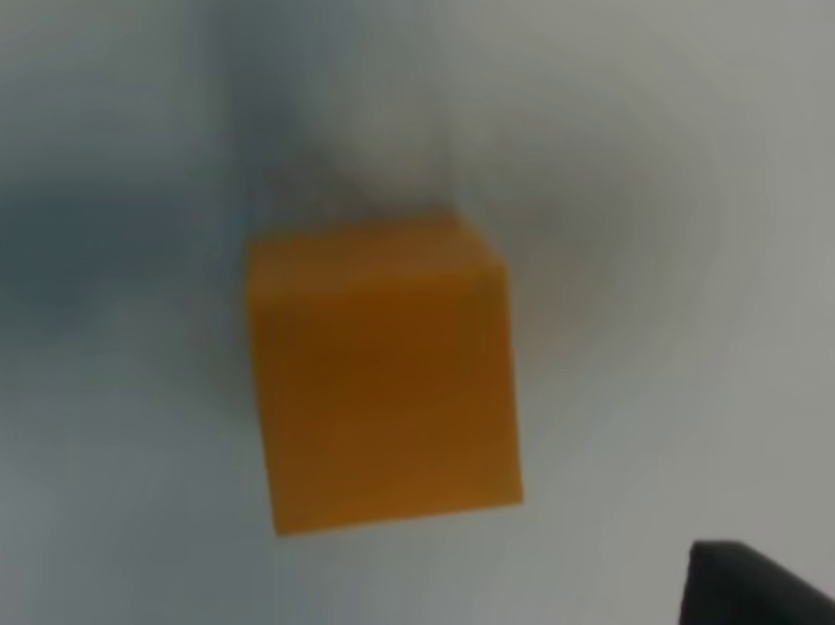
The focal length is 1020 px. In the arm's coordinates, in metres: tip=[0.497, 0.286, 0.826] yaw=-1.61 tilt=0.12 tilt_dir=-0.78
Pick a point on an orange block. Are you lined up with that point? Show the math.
Orange block: pixel (384, 358)
Going straight down, the gripper lands at: (306, 444)
Gap right in the picture ≈ 0.012 m
Gap up in the picture ≈ 0.013 m
Picture right, in the arm's axes = (cos(yaw), sin(yaw)) = (cos(-1.61), sin(-1.61)) = (-0.039, -0.999)
Picture up, in the arm's axes = (-sin(yaw), cos(yaw)) = (0.999, -0.039)
Move = gap right × picture right + gap up × picture up = 0.012 × (-0.039, -0.999) + 0.013 × (0.999, -0.039) = (0.013, -0.012) m
Goal = tip + move = (0.497, 0.286) + (0.013, -0.012) = (0.510, 0.274) m
Length of the move = √(0.013² + (-0.012)²) = 0.018 m
Lined up (within 0.02 m)? 0.018 < 0.02, so yes
